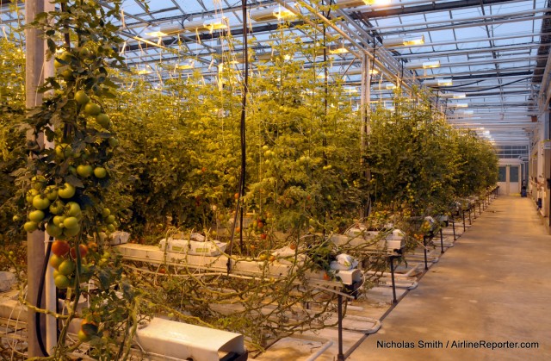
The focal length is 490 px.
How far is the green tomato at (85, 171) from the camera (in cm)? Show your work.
Edges: (76, 171), (92, 171)
True size ≈ 4.8 cm
Apparent size = 92 − 76 = 16 px
Distance = focal length × true size ÷ apparent size = 490 × 4.8 ÷ 16 = 147.0 cm
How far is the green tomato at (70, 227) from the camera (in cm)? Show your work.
Edges: (71, 216), (71, 235)
True size ≈ 5.1 cm
Apparent size = 235 − 216 = 19 px
Distance = focal length × true size ÷ apparent size = 490 × 5.1 ÷ 19 = 131.5 cm
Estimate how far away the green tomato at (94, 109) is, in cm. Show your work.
Edges: (84, 109), (101, 109)
True size ≈ 4.9 cm
Apparent size = 101 − 84 = 17 px
Distance = focal length × true size ÷ apparent size = 490 × 4.9 ÷ 17 = 141.2 cm
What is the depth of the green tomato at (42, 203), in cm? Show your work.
Edges: (32, 202), (50, 202)
True size ≈ 5.0 cm
Apparent size = 50 − 32 = 18 px
Distance = focal length × true size ÷ apparent size = 490 × 5.0 ÷ 18 = 136.1 cm
